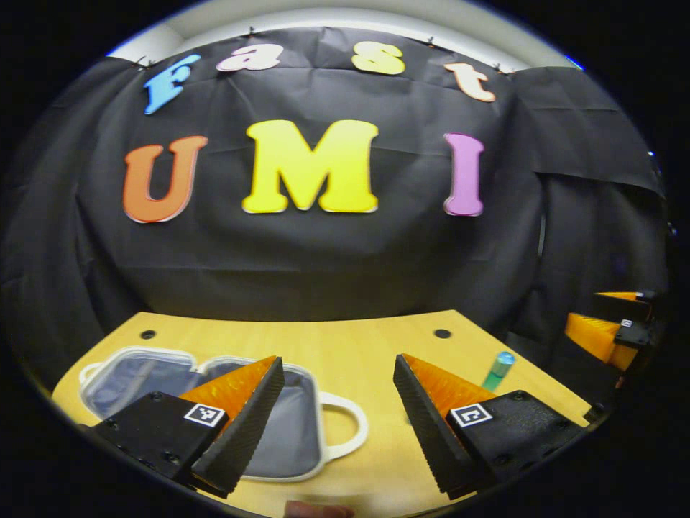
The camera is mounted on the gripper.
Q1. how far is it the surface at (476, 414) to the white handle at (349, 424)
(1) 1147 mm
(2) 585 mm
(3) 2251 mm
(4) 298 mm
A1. (4)

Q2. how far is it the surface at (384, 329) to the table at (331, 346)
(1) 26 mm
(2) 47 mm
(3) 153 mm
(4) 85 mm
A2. (3)

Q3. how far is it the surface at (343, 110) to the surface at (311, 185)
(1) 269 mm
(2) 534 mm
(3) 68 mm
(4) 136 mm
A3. (1)

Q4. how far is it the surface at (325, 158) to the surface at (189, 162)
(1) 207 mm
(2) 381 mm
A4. (2)

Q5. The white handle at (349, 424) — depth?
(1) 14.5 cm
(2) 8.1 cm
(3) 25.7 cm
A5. (3)

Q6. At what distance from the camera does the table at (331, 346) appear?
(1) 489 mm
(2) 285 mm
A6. (1)

